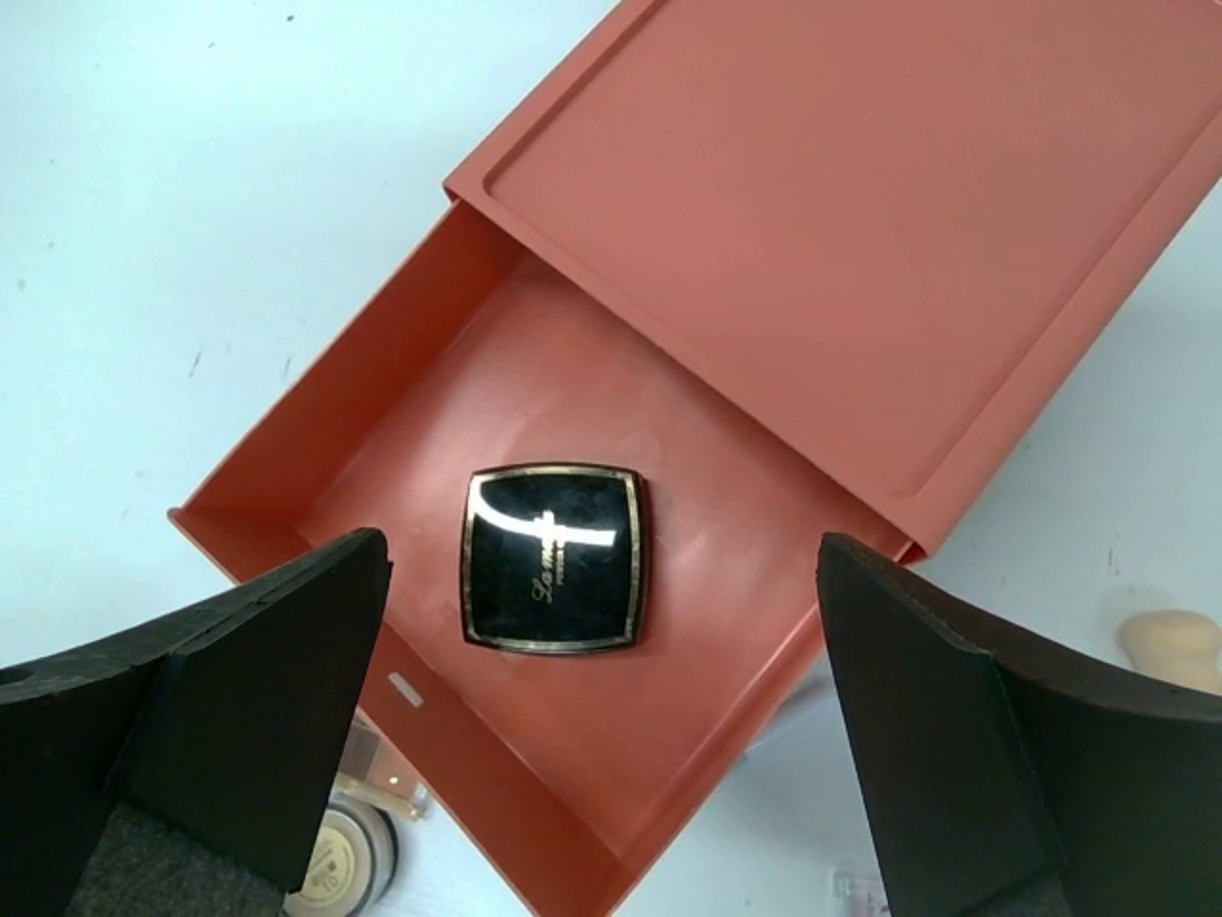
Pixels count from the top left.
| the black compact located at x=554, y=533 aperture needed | 6.5 centimeters |
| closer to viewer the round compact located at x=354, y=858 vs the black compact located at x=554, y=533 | The black compact |
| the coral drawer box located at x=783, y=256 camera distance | 22.0 centimeters |
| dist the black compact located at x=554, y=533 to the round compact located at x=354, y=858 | 24.2 centimeters |
